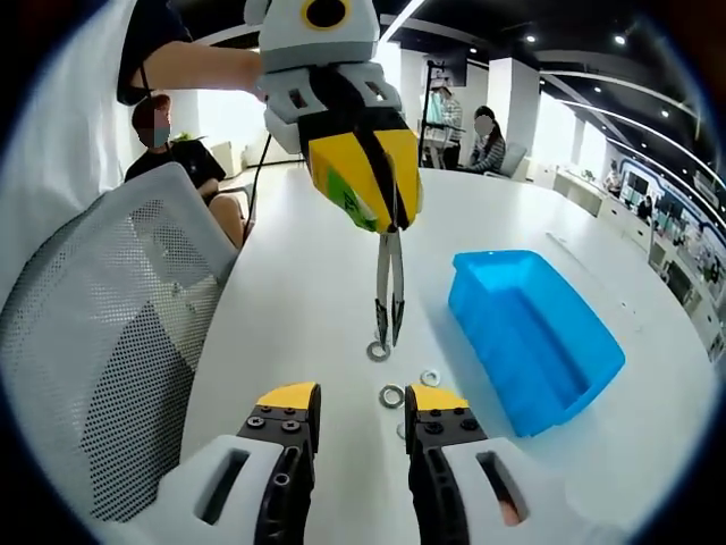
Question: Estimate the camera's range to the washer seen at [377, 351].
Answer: It's roughly 18.3 cm from the lens.

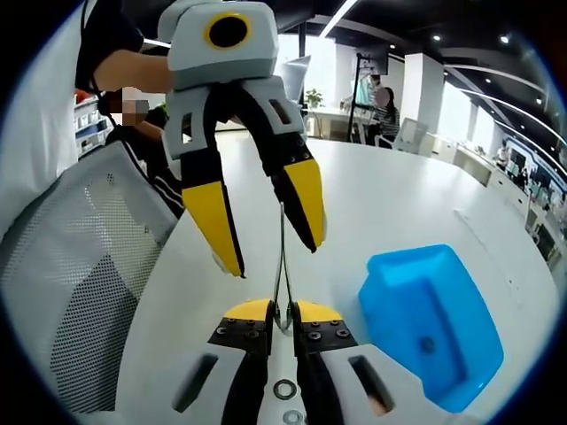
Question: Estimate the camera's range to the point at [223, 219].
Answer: It's roughly 8.2 cm from the lens.

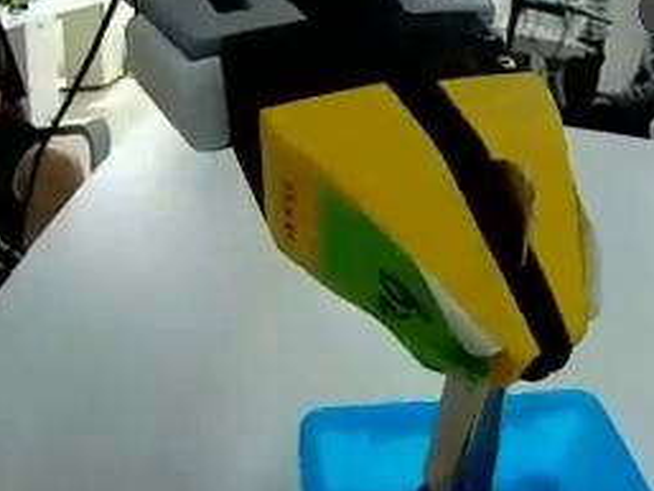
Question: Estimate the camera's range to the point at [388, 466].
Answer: It's roughly 19.9 cm from the lens.

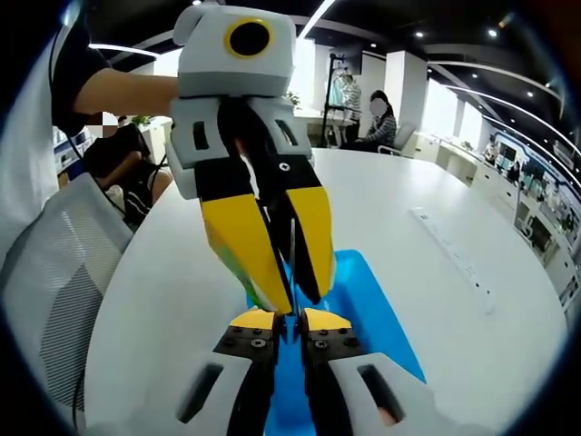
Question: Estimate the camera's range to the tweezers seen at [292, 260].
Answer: It's roughly 7.4 cm from the lens.

